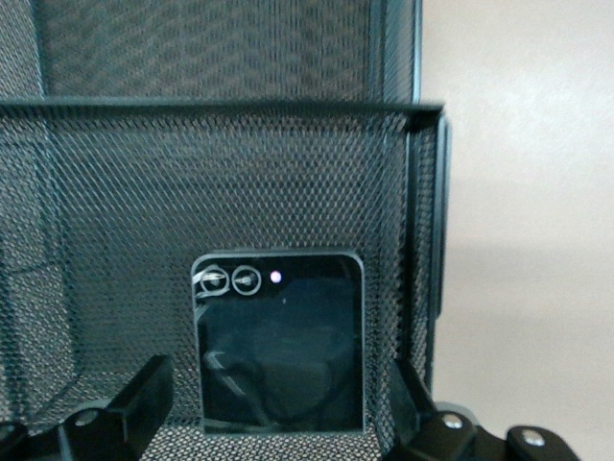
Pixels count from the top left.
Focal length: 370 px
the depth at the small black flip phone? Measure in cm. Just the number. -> 15.7
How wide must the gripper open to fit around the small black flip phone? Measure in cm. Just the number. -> 7.0
